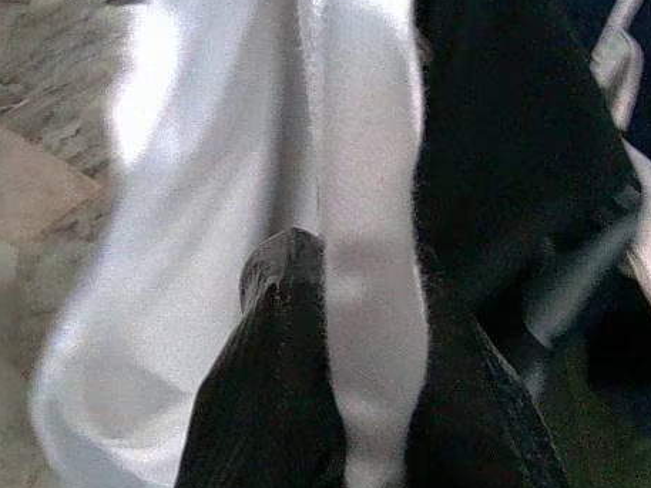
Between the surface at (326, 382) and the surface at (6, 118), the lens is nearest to the surface at (326, 382).
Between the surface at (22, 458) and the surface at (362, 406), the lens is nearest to the surface at (362, 406).
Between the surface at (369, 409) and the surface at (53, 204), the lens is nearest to the surface at (369, 409).
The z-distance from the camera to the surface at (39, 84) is 117.3 cm.
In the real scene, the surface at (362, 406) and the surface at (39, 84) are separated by 131.6 cm, point to point.
